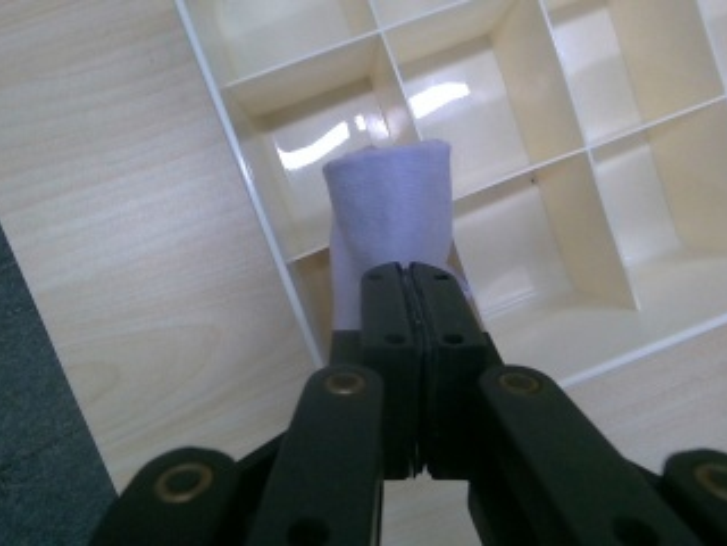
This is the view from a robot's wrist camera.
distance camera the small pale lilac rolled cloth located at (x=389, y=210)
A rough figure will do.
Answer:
11cm
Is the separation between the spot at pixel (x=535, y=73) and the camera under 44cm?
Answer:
yes
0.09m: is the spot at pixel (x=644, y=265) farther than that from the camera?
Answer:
yes
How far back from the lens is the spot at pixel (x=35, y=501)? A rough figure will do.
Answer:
87cm
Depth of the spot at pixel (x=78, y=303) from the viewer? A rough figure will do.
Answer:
22cm
